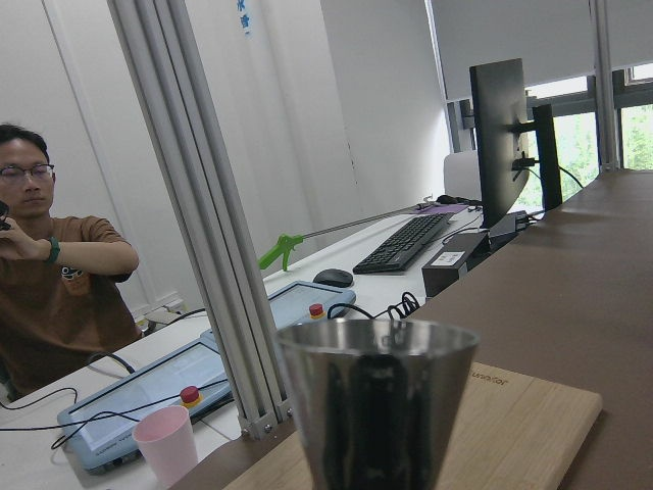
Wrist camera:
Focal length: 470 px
Taking depth into account, the spot at pixel <310, 145> and the spot at pixel <570, 290> are 201 cm apart.
From where the picture was taken, the spot at pixel <245, 439> is about 52 cm away.
The depth of the spot at pixel <34, 100> is 203 cm.
The z-distance from the camera to the spot at pixel <570, 290> is 70 cm.
The camera depth at the spot at pixel <452, 475> is 40 cm.
For the spot at pixel <363, 275> versus the spot at pixel <490, 141>, closer to the camera is the spot at pixel <490, 141>.
The estimated depth of the spot at pixel <310, 145> from the camera is 256 cm.
